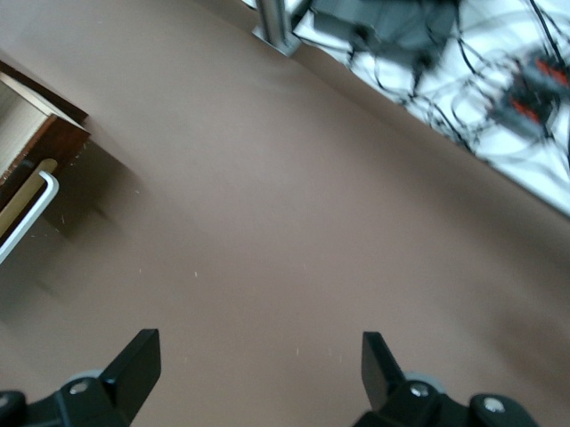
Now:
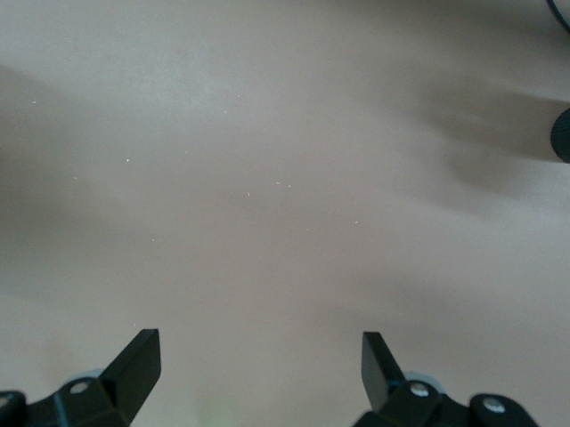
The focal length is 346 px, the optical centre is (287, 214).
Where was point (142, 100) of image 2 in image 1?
[235, 226]
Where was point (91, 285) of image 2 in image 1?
hidden
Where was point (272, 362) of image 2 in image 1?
out of view
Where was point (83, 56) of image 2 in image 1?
[199, 170]
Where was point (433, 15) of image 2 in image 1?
[527, 254]
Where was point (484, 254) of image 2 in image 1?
out of view
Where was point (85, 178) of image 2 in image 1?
[149, 273]
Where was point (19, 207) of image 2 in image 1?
[75, 275]
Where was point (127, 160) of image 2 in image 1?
[197, 273]
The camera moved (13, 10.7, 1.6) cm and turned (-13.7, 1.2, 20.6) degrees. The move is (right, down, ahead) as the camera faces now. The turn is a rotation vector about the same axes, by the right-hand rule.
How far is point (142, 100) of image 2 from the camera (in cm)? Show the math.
Match in image 1: (235, 226)
Lens distortion: small
Corrected for the turn = (235, 226) rotated by (13.7, -1.2, -20.6) degrees = (220, 163)
Shift in x = 220 − 142 = 78 px
Pixels from centre = 220 − 287 = -67 px
Depth = (focal length × move right − pixels from centre × move ahead) ÷ shift = (346 × 13 − (-67) × 1.6) ÷ 78 = (4498 − (-107.2)) ÷ 78 = 4605.2 ÷ 78 = 59.0 cm
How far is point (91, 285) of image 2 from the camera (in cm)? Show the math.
Match in image 1: hidden, so can't triangulate
Estimated depth ≈ 64.1 cm
